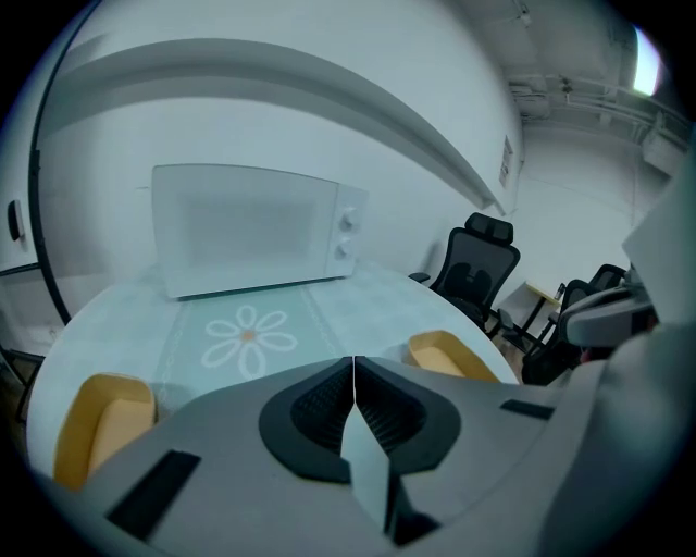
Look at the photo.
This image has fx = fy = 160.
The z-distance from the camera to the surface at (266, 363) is 19.9 cm.
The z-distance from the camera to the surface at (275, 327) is 26.3 cm.
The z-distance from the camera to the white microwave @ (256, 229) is 28.1 cm.
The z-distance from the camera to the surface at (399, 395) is 6.0 cm.
